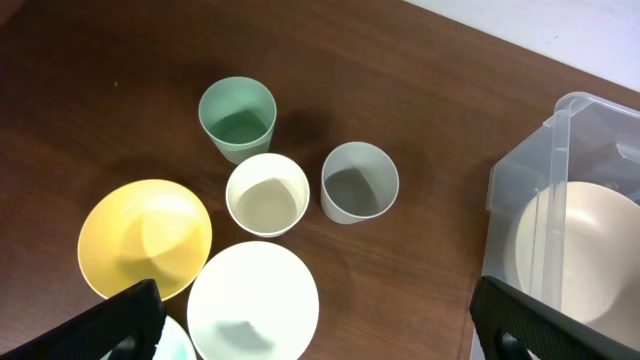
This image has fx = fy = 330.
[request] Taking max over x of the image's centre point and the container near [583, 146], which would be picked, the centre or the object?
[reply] the object
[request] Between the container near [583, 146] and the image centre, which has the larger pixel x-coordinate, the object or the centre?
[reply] the object
